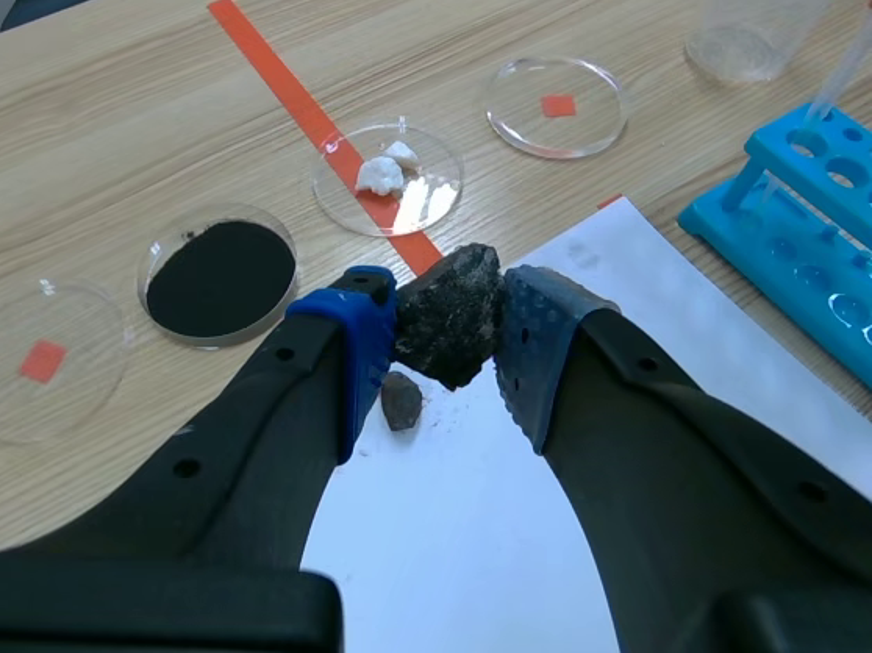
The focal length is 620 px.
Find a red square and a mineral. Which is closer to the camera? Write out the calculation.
Red square: pixel (36, 360), depth ≈ 31.3 cm
Mineral: pixel (450, 306), depth ≈ 13.7 cm
Compare the depths: 13.7 < 31.3
Answer: mineral
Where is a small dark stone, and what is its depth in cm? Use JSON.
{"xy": [402, 400], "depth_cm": 27.8}
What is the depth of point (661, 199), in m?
0.355
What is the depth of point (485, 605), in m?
0.248
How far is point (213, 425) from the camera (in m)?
0.084
